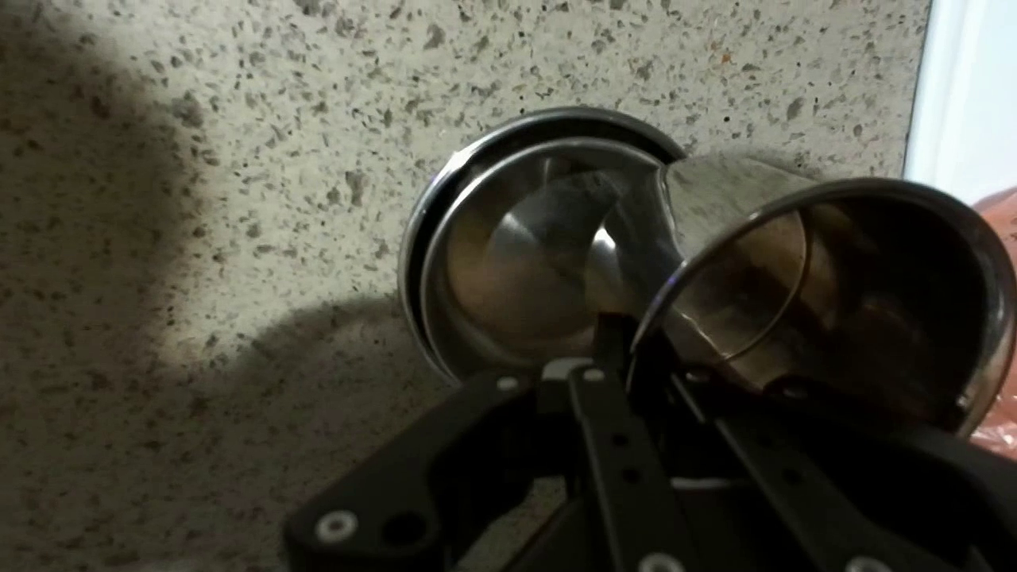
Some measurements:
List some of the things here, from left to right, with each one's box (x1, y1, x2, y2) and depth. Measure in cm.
metal bowl: [399, 108, 684, 383], 22.5 cm
white tray: [904, 0, 1017, 204], 26.5 cm

